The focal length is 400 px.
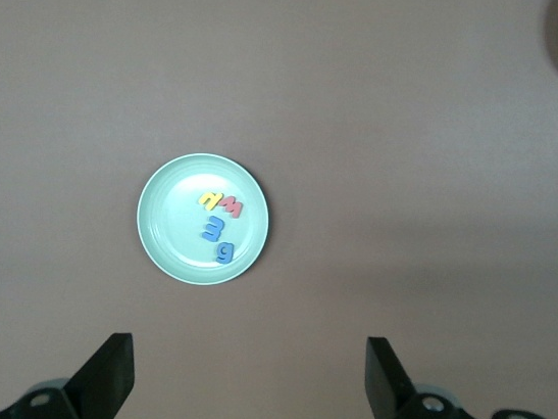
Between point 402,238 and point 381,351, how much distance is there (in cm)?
50.1

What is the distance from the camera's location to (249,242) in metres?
0.608

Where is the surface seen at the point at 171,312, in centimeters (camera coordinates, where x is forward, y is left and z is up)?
(63.2, 17.2, -16.4)

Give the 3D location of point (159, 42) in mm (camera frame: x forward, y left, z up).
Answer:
(592, 181, 253)

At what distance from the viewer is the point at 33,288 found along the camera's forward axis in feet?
2.080

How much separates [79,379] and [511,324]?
0.673 m

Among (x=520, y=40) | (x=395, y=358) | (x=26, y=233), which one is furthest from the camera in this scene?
(x=26, y=233)

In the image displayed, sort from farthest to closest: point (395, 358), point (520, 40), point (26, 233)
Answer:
point (26, 233)
point (520, 40)
point (395, 358)

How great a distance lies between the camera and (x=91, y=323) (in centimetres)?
63.7

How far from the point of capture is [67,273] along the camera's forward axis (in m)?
0.630

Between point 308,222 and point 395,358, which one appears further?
point 308,222

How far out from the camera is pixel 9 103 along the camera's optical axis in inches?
23.88

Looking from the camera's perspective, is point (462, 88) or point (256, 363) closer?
point (462, 88)

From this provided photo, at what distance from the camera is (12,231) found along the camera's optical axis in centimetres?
62.6

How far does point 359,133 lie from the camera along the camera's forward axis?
1.965 feet

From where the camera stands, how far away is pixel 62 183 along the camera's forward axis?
2.022 feet

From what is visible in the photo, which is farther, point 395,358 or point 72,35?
point 72,35

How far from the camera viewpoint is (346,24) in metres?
0.584

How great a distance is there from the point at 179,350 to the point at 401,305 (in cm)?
36.3

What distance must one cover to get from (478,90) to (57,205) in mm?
674

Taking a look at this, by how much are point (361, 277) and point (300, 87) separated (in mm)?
307

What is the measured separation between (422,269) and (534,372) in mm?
248

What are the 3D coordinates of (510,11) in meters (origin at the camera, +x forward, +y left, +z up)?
(0.578, -0.341, 0.291)
